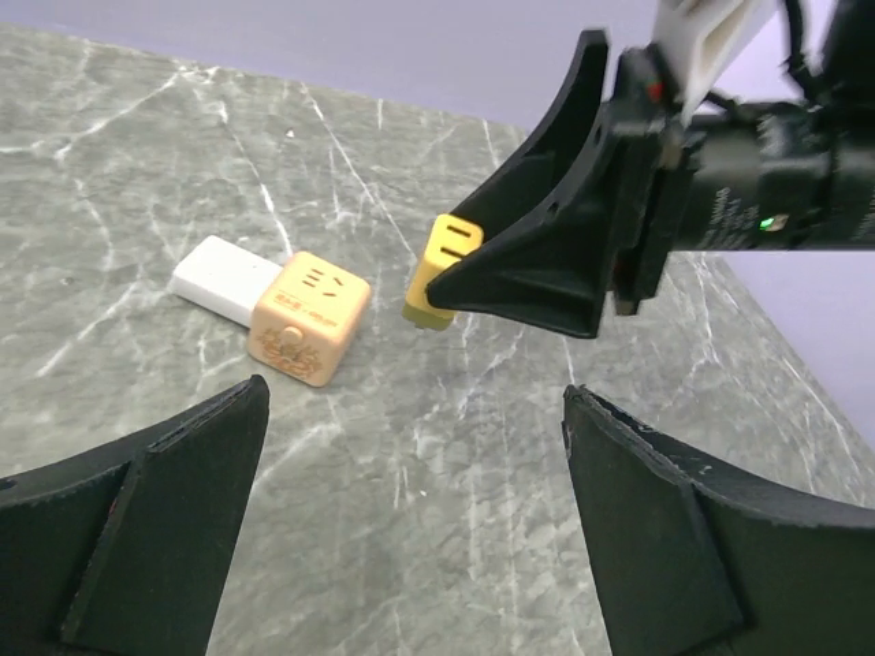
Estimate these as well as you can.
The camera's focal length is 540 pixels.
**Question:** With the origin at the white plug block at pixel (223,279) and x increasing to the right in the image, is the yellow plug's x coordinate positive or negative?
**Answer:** positive

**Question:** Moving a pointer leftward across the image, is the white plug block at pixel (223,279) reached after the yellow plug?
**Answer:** yes

